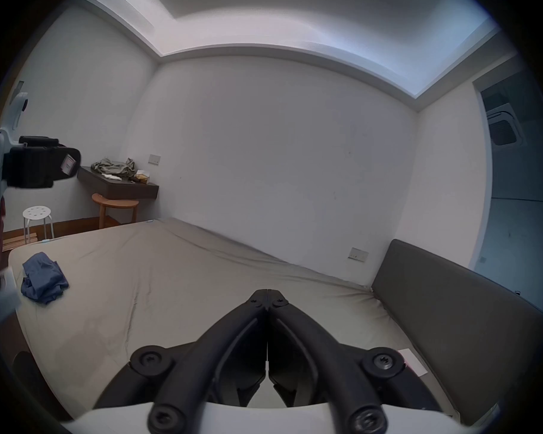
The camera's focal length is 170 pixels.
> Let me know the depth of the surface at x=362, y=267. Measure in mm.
Roughly 1322 millimeters.
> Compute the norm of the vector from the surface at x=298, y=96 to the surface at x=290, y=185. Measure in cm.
Estimated: 82.4 centimeters.
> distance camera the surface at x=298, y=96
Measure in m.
The surface at x=298, y=96 sits about 1.250 meters away.
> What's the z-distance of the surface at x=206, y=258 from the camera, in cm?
Roughly 99.1 centimeters.
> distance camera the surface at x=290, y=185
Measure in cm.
Somewhere near 133.7 centimeters.
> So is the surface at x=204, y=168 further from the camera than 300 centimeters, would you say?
no
